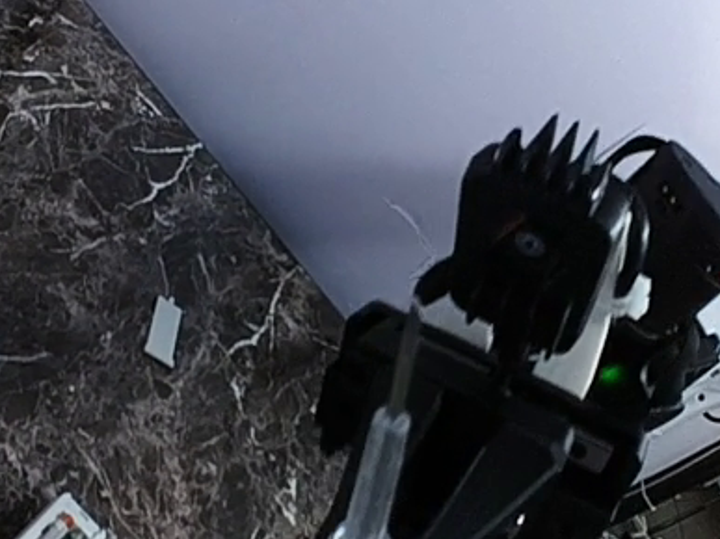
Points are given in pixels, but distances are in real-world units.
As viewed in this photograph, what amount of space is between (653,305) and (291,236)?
60.4 cm

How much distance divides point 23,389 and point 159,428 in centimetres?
10.5

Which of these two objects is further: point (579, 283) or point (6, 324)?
point (6, 324)

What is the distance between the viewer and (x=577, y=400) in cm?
18.0

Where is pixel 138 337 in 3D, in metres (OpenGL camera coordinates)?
(-0.165, -0.050, -0.456)

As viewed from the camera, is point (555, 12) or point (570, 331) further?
point (555, 12)

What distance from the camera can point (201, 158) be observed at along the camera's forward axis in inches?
26.43

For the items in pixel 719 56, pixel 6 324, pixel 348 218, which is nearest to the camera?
pixel 6 324

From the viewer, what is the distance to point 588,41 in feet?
2.053

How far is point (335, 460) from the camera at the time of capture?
0.564 meters

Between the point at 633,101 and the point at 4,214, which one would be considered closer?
the point at 4,214

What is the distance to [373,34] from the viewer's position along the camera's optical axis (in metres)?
0.681

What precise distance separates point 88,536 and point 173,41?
614 mm

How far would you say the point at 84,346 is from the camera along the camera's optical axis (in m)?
0.409

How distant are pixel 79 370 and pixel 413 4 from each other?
0.509m

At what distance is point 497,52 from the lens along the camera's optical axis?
2.151 ft

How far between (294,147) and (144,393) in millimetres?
400

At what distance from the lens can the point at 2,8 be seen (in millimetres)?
531

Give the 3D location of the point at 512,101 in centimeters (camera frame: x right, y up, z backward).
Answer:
(16.6, 18.3, -66.6)

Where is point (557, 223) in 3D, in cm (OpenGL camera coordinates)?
(4.1, 1.0, -13.0)

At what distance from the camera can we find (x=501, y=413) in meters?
0.168

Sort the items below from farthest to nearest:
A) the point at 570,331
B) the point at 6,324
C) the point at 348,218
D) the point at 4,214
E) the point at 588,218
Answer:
the point at 348,218 > the point at 4,214 > the point at 6,324 > the point at 570,331 > the point at 588,218

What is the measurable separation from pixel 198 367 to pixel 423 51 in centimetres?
41.7
